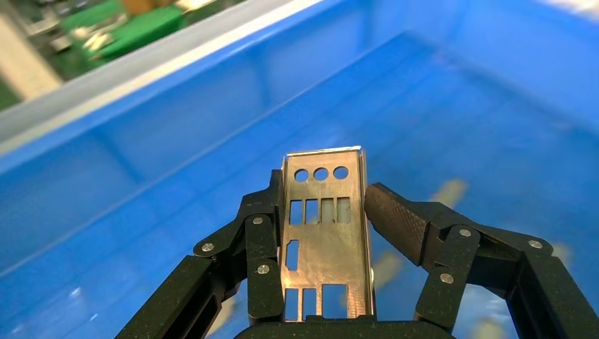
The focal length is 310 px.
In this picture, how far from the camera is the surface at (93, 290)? 228 mm.
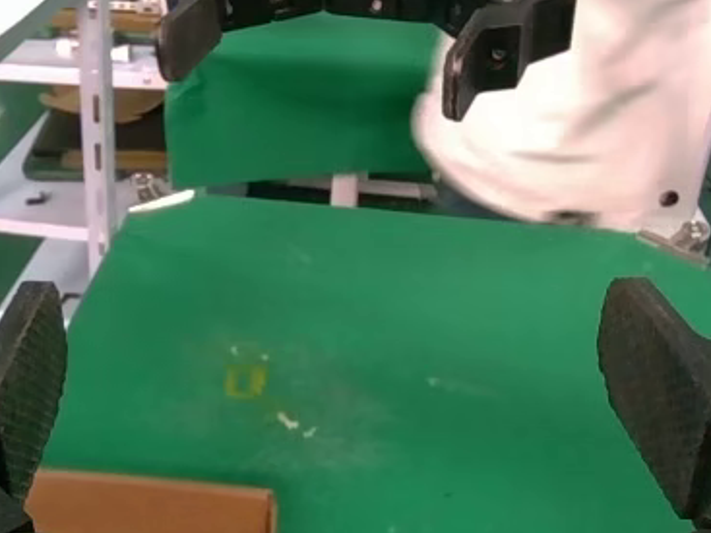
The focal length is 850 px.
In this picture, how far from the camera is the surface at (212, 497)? 518 mm.
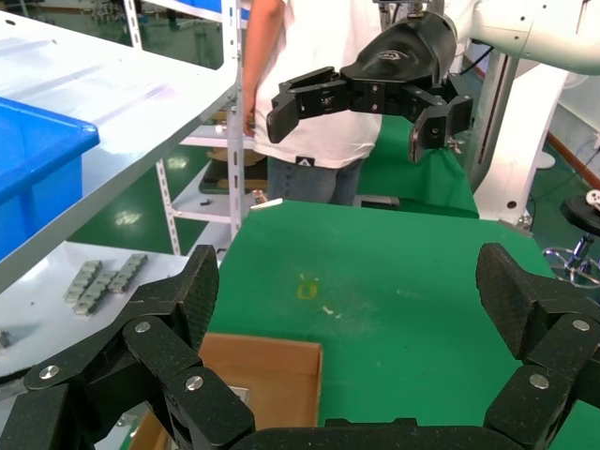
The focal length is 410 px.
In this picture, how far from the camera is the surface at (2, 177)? 276 mm.
